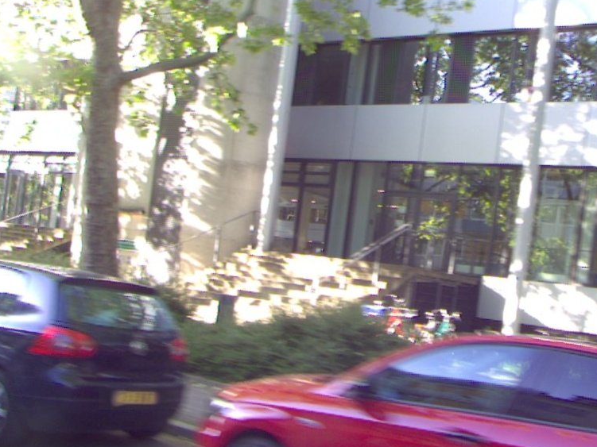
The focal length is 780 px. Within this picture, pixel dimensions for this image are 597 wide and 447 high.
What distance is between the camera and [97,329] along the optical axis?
6.36m

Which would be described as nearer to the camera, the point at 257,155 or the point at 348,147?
the point at 257,155

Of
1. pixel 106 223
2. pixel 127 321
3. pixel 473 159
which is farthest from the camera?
pixel 473 159

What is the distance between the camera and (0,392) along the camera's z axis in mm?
6266

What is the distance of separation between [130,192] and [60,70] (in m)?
9.37

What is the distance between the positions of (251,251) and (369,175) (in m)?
5.91

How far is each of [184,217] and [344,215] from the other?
6050 millimetres

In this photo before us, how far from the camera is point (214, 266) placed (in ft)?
72.1

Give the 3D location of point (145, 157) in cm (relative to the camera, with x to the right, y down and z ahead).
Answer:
(-441, -181, 2367)

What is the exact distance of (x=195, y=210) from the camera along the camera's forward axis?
876 inches

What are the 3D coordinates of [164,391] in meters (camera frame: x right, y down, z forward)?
(-1.13, 1.38, 6.73)

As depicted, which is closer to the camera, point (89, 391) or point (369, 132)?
point (89, 391)

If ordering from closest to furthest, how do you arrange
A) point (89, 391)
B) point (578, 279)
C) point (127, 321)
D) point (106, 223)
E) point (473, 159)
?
point (89, 391), point (127, 321), point (106, 223), point (578, 279), point (473, 159)

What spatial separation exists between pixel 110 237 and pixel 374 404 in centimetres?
930

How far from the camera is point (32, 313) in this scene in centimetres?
643

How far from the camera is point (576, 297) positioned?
66.2 ft

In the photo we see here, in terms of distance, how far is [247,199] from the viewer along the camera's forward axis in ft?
73.3

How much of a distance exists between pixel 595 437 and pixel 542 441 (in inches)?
10.1

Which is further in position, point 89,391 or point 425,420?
point 89,391

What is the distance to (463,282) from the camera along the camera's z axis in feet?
70.4

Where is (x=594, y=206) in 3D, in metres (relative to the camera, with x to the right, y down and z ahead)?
(8.22, -0.48, 21.30)

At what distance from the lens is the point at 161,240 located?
2286 cm

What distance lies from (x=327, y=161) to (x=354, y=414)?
2173 centimetres
